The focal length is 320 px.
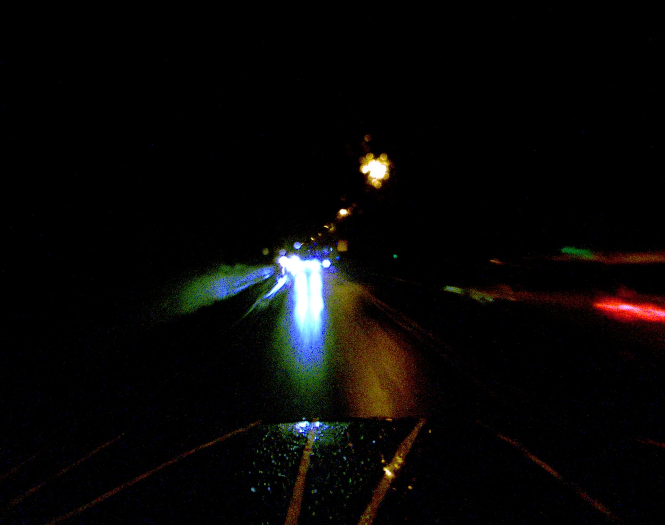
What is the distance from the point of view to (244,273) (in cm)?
1435

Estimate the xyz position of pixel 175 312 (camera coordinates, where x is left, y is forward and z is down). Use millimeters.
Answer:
(3540, 6815, 1108)

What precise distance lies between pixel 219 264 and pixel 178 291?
3441 millimetres

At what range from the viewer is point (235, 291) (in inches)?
470

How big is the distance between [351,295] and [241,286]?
4.68 m

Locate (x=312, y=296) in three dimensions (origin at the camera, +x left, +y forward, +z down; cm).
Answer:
(95, 1313, 140)

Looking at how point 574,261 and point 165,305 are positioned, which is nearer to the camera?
point 165,305

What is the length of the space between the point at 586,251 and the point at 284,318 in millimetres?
8283

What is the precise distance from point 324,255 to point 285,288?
137 ft

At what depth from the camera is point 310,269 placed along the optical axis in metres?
32.7

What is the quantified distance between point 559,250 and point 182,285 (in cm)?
1058

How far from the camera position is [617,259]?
796cm

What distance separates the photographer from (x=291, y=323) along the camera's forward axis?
7919mm

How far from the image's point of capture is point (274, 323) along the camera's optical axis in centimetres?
804

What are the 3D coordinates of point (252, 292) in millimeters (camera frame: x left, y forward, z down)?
(3578, 13567, 1311)

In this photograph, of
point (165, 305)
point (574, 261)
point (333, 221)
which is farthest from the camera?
point (333, 221)

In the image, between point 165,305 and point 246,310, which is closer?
point 165,305

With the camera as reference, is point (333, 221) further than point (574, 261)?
Yes

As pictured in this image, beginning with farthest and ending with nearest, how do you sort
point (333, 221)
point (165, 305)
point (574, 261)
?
point (333, 221) > point (574, 261) > point (165, 305)

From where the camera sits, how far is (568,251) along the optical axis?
30.9 ft

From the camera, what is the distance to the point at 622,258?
785cm

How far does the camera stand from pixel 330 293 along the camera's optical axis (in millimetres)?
14031

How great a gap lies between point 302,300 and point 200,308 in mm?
4371
